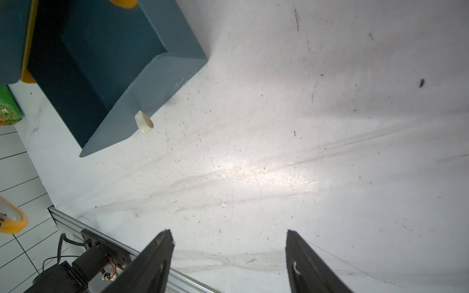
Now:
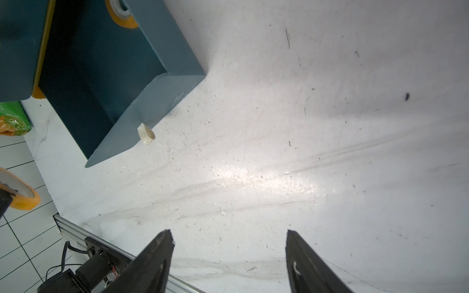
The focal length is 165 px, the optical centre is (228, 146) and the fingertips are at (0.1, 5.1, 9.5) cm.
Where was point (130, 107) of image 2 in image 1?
[127, 92]
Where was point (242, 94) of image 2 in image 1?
[246, 81]
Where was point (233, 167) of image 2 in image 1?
[234, 158]
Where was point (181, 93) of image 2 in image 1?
[181, 79]
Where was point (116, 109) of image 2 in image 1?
[112, 95]
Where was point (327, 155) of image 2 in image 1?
[334, 146]
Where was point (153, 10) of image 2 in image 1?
out of view
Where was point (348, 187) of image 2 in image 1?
[353, 179]
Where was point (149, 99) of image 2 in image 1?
[148, 83]
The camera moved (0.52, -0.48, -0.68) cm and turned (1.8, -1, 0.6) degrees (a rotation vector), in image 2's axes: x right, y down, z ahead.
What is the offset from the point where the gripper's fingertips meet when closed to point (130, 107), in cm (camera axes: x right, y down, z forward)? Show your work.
Match in image 1: (127, 92)
Lens distortion: small
With the camera's turn undone = (127, 92) rotated by (-1.8, 1, -0.6) degrees = (131, 99)
Shift in y = 99 - 107 = -8 px, too small to triangulate
Depth by eye ~ 13.5 cm
Right of the camera ~ -8.0 cm
Down from the camera ~ -3.0 cm
From the fingertips = (right, down, depth) - fingertips = (-8.0, -3.0, 13.5) - (0.1, 5.1, 9.5) = (-8.1, -8.1, 4.0) cm
Between the fingers? no
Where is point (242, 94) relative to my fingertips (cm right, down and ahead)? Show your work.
Match in image 1: (246, 81)
Lens distortion: small
With the camera's turn undone = (246, 81) rotated by (-1.8, 1, -0.6) degrees = (248, 87)
Shift in y = 87 - 94 = -7 px, too small to triangulate
Depth by eye ~ 16.7 cm
Right of the camera ~ 1.5 cm
Down from the camera ~ -4.9 cm
From the fingertips = (right, down, depth) - fingertips = (1.5, -4.9, 16.7) - (0.1, 5.1, 9.5) = (1.4, -10.0, 7.2) cm
Between the fingers? no
